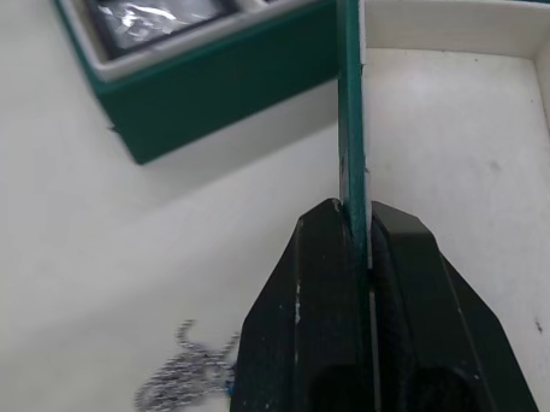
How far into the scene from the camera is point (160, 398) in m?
0.192

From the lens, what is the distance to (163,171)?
235 mm

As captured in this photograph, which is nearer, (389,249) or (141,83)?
(389,249)

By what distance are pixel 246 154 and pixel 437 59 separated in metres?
0.127

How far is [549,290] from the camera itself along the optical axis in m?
0.105

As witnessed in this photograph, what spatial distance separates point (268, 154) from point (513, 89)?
0.436 ft

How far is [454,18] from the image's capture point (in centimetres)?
11.7

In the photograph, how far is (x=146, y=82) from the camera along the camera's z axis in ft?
0.613

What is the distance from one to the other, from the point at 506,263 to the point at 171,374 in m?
0.141

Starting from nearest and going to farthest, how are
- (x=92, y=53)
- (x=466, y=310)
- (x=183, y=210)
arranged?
(x=466, y=310) < (x=92, y=53) < (x=183, y=210)

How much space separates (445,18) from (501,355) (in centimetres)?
9.0

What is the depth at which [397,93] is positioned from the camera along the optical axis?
0.404 feet

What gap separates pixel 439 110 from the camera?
121mm

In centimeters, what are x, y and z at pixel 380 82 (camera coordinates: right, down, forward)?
(2.9, -3.3, 12.4)

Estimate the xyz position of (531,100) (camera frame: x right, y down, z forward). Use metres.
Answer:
(0.071, -0.029, 0.123)

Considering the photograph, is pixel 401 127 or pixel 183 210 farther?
pixel 183 210

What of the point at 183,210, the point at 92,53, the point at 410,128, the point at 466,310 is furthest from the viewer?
the point at 183,210

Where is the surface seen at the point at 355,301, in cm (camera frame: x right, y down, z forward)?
(1.1, 1.3, 6.4)

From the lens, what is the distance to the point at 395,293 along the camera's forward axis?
0.068 m

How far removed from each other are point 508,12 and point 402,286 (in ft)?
0.290

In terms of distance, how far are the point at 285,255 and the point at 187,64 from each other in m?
0.136

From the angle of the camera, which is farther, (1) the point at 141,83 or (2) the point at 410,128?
(1) the point at 141,83

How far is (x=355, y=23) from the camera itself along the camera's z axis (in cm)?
10.7
